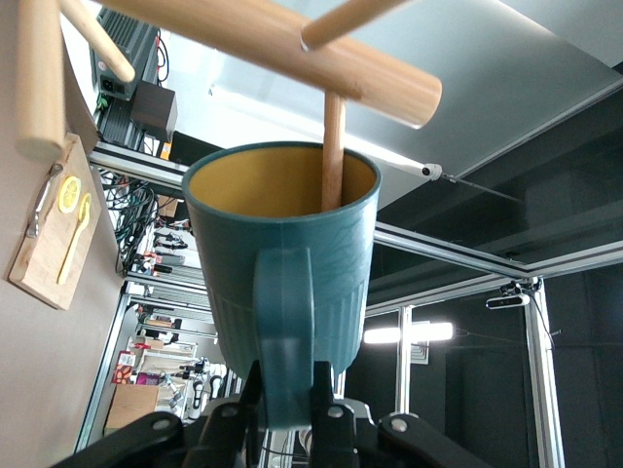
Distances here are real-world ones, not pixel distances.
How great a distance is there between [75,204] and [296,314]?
0.668 meters

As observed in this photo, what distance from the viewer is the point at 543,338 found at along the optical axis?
1.045m

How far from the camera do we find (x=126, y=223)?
52.57 inches

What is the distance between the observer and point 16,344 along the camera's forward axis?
1.894 ft

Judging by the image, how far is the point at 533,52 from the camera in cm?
280.6

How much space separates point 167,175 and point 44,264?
26.7cm

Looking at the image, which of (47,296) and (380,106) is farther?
(47,296)

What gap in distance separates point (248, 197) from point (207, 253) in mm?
54

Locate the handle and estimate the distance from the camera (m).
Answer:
[283, 322], 0.108 m

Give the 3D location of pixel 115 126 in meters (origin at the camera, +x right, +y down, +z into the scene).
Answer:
(-0.398, -0.224, 0.750)

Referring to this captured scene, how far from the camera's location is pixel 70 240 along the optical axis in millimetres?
676

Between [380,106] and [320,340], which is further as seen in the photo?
[380,106]

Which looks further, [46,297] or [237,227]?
[46,297]

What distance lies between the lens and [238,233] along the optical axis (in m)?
0.117

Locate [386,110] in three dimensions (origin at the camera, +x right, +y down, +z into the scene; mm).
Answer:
(33, -58, 170)

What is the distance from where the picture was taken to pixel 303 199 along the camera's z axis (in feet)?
0.618

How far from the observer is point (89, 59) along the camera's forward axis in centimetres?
58.8

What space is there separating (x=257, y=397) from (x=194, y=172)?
0.284ft
